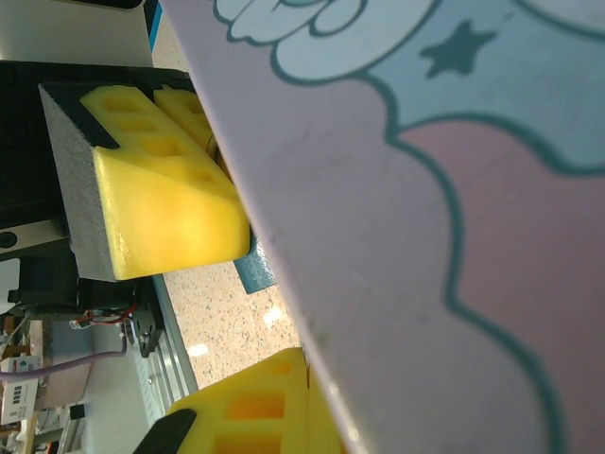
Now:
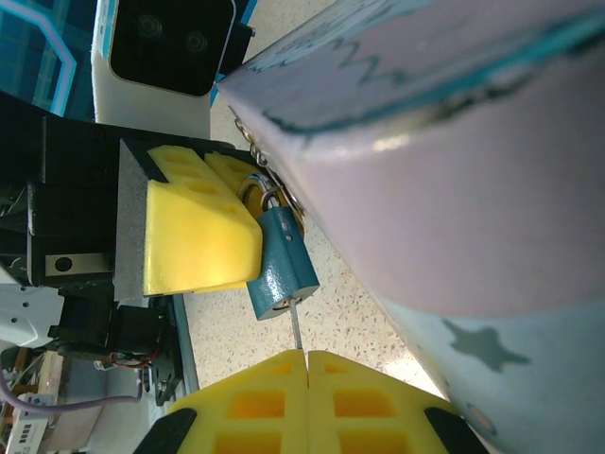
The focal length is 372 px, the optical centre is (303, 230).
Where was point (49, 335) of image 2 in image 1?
[10, 300]
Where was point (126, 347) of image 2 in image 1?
[101, 304]
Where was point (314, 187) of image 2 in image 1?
moved
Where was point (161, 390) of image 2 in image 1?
[144, 342]
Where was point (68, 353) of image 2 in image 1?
[37, 316]
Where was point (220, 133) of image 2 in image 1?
[170, 60]
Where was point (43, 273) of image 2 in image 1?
out of view
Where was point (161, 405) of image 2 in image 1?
[146, 356]
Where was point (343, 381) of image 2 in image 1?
moved
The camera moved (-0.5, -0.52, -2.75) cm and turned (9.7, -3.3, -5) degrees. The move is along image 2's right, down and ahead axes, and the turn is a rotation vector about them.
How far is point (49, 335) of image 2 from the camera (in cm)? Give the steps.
Same point in image 1: (10, 300)
Lens distortion: small
Without the rotation = (10, 300) rotated by (-9.7, 3.3, 5) degrees = (25, 338)
Disparity in x = 25 - 49 = -24 px
Pixels from centre = 25 - 303 = -278 px
Depth = (focal length · move right - pixels from centre · move ahead) / disparity = (372 · (-0.5) - (-278) · (-2.75)) / (-24) = (-186 - 764.5) / (-24) = -950.5 / (-24) = 39.6 cm
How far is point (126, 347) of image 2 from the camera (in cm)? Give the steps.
Same point in image 1: (101, 304)
Lens distortion: small
Without the rotation = (101, 304) rotated by (-9.7, 3.3, 5) degrees = (111, 351)
Disparity in x = 111 - 126 = -15 px
Pixels from centre = 111 - 303 = -192 px
Depth = (focal length · move right - pixels from centre · move ahead) / disparity = (372 · (-0.5) - (-192) · (-2.75)) / (-15) = (-186 - 528) / (-15) = -714 / (-15) = 47.6 cm
